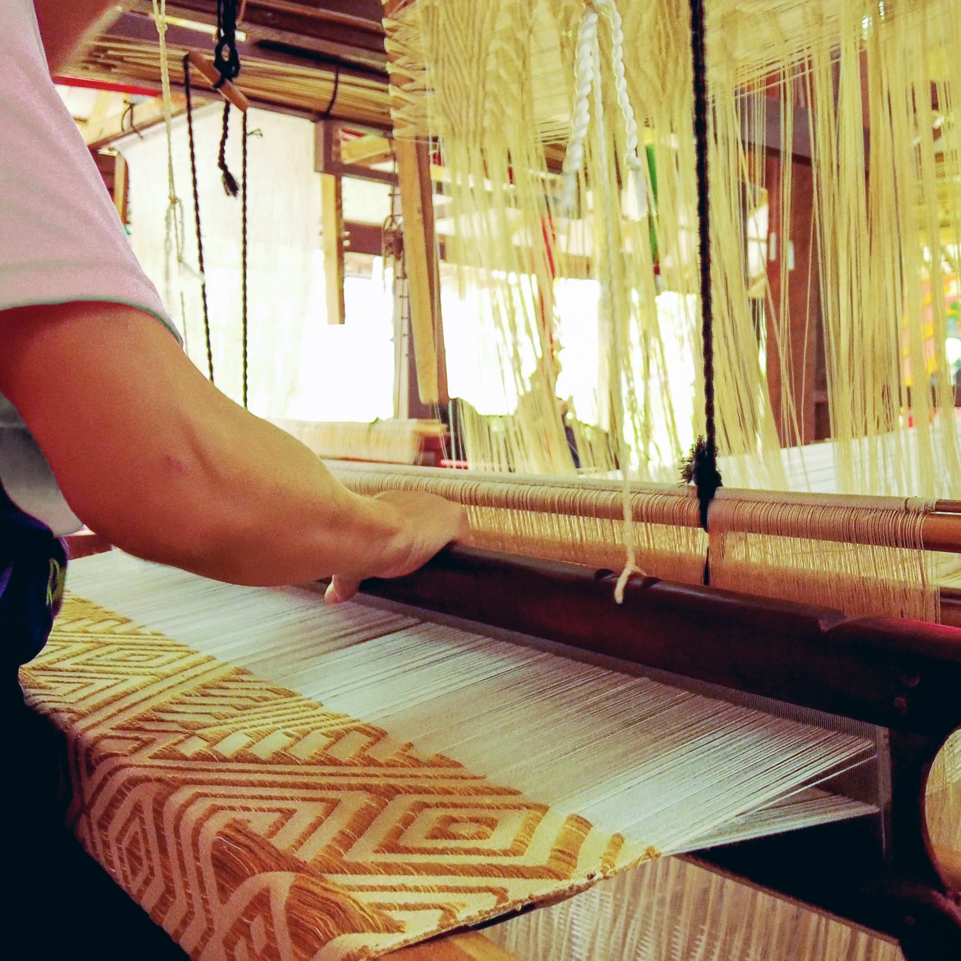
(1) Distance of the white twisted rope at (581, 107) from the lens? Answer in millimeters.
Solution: 1657 millimeters
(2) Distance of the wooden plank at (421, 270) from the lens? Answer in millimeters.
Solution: 2790 millimeters
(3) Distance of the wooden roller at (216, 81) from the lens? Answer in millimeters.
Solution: 2467 millimeters
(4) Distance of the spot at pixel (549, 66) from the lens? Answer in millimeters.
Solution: 2123 millimeters
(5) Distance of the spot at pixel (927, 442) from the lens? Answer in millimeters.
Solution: 1890 millimeters
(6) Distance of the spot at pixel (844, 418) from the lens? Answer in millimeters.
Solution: 1926 millimeters
